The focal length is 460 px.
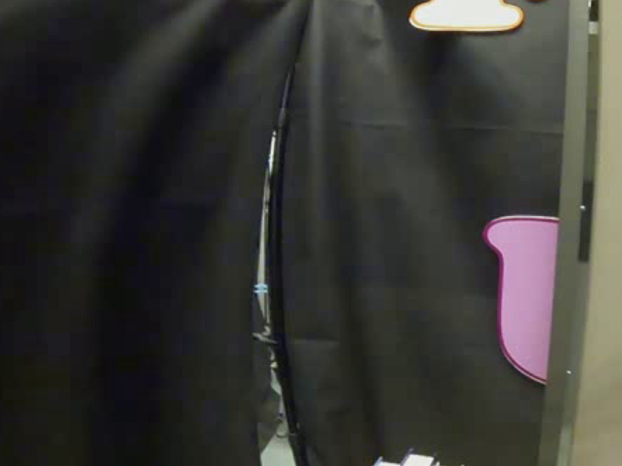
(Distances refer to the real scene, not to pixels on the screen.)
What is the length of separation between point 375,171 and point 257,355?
1.294 ft

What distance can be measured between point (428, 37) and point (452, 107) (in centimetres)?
15.0

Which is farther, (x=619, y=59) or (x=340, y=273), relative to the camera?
(x=340, y=273)

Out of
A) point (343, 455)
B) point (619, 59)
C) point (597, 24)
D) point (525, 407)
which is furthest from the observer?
point (343, 455)

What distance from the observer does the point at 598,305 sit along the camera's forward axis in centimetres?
23.5

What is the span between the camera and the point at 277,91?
69.0cm

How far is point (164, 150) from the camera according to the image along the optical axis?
1.979 feet

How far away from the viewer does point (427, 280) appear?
65.0 centimetres

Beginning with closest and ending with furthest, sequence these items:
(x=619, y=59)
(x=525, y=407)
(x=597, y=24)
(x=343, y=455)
(x=619, y=59) → (x=597, y=24) → (x=525, y=407) → (x=343, y=455)

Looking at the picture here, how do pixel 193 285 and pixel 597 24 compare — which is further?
pixel 193 285

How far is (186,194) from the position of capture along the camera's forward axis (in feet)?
2.078

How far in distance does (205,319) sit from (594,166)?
0.563 m

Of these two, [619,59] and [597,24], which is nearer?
[619,59]

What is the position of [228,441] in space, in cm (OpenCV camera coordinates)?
(-16.6, 35.8, 65.5)

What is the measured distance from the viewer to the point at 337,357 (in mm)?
692

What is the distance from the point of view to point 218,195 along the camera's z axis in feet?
2.166

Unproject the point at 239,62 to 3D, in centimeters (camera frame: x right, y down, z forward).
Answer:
(-13.6, -28.9, 64.9)

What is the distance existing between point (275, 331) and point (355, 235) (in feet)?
0.710

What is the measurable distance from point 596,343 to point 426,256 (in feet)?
1.369

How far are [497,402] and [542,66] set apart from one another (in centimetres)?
58.5

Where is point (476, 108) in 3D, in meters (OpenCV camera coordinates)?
(0.226, -0.212, 0.607)

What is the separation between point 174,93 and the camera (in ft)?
1.940

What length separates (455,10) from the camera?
61.2cm
